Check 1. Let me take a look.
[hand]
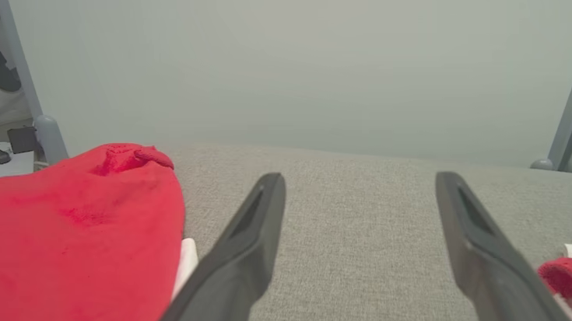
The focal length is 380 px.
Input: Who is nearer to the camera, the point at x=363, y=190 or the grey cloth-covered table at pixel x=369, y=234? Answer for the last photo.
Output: grey cloth-covered table at pixel x=369, y=234
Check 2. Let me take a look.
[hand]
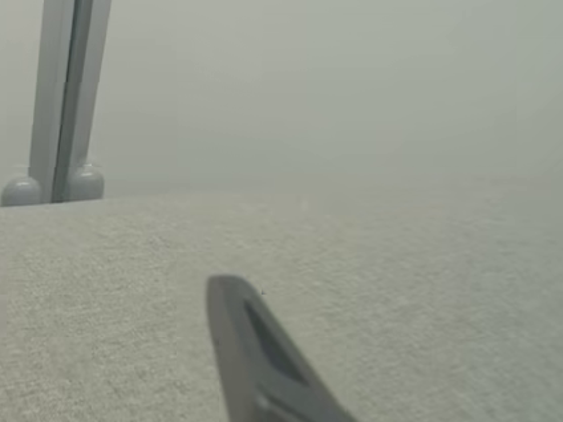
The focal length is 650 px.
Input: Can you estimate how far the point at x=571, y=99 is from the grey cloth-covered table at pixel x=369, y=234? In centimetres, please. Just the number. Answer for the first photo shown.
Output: 53.9
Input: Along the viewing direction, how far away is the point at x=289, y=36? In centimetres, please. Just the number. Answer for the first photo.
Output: 64.4
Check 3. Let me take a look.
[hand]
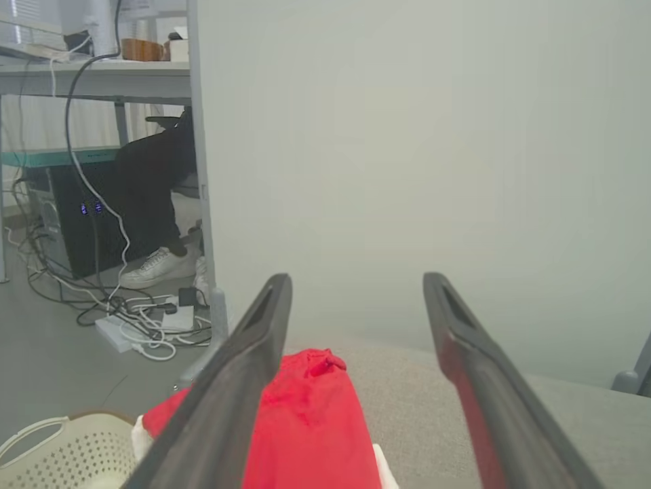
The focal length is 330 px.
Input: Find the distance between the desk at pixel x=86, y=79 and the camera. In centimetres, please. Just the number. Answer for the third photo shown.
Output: 92.4
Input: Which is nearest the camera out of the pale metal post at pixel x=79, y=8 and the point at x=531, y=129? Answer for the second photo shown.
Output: pale metal post at pixel x=79, y=8
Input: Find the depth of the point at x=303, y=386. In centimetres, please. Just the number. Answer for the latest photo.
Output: 32.6
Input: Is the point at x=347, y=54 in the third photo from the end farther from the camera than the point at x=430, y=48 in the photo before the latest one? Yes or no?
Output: no
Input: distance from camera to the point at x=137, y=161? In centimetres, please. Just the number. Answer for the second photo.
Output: 68.5
